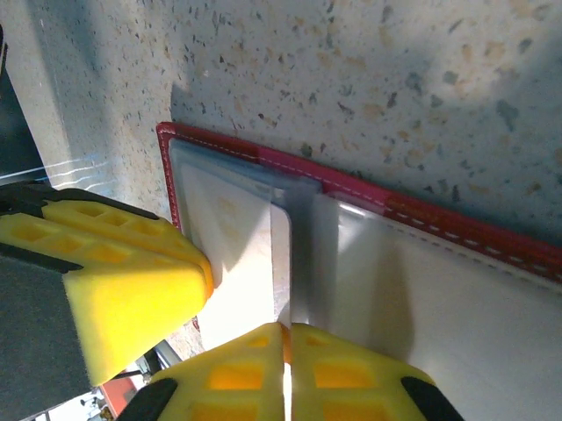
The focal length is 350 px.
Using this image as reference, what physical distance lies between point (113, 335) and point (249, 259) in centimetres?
4.3

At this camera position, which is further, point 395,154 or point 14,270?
point 14,270

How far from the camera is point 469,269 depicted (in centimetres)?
5.7

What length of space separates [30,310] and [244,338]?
57 mm

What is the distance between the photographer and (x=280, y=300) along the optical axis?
0.092 meters

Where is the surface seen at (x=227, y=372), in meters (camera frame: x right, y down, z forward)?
(-0.011, 0.033, 0.071)

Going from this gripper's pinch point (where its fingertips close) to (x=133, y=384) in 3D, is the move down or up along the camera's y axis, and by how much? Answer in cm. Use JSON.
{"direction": "down", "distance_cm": 29.1}

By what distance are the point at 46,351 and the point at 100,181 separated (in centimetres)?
19.4

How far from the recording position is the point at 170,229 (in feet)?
0.427

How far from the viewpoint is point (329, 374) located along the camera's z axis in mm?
71

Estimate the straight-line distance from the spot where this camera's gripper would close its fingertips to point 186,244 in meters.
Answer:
0.053

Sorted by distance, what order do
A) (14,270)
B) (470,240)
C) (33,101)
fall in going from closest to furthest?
(470,240), (14,270), (33,101)

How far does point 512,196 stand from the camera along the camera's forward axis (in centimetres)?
5.1

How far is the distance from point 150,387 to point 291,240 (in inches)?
1.60

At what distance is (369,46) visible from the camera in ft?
0.198

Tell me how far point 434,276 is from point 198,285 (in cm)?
7.3

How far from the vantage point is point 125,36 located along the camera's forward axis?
135mm

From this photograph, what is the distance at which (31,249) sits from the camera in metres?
0.091

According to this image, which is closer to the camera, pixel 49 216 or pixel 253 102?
pixel 253 102

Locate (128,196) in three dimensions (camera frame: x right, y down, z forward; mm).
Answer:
(-96, -11, 213)

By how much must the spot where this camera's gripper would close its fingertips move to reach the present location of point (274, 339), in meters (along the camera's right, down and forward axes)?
(-0.003, -0.005, -0.014)

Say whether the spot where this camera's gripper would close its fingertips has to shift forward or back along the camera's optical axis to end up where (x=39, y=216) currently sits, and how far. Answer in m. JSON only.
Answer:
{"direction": "forward", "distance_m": 0.024}

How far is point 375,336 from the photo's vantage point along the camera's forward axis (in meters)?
0.080

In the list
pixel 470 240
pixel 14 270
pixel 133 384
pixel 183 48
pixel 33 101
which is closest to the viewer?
pixel 470 240

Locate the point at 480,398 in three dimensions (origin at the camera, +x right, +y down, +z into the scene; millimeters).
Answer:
(38, 35, 65)

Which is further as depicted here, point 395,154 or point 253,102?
point 253,102
